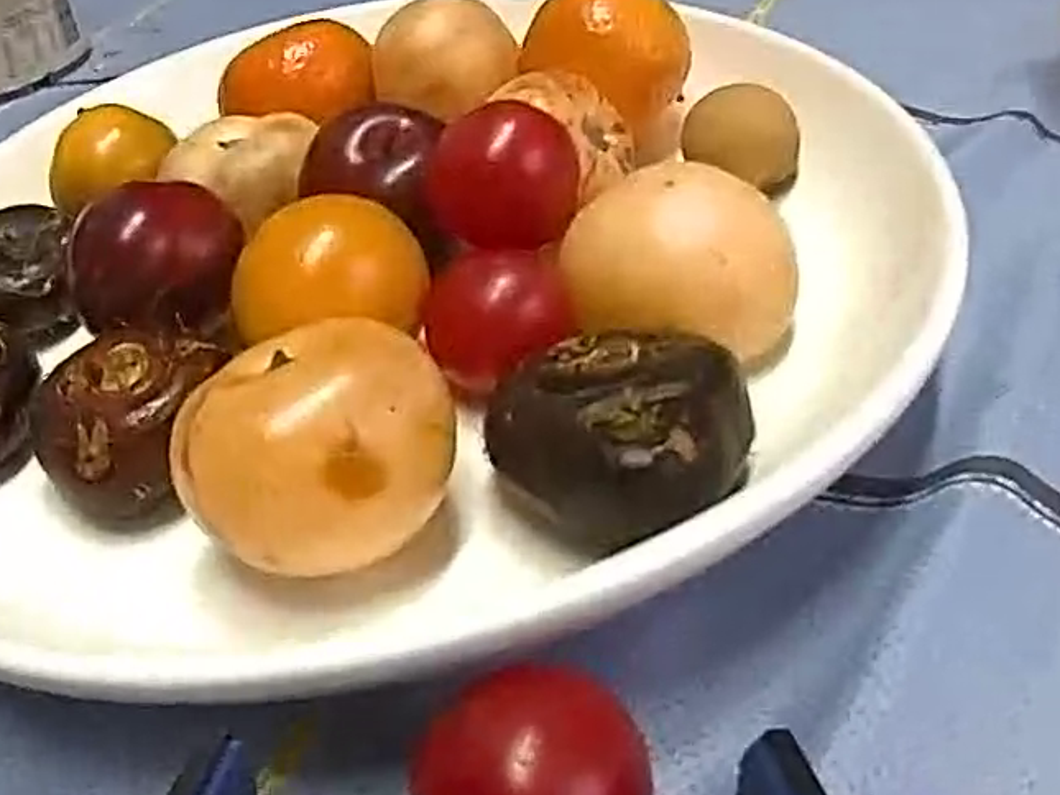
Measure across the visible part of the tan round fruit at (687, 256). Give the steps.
Actual size ≈ 4.4 cm
Edges: (568, 231), (797, 279)
Size in pixels = √((797 − 568)² + (279 − 231)²) = 234 px
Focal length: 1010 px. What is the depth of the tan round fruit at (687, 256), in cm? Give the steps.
Depth = focal length × actual size / size in pixels = 1010 × 4.4 / 234 = 19.0 cm
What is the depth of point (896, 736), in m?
0.14
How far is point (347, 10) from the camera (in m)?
0.30
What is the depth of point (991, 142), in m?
0.26
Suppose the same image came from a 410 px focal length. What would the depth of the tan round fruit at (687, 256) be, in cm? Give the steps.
Depth = focal length × actual size / size in pixels = 410 × 4.4 / 234 = 7.7 cm
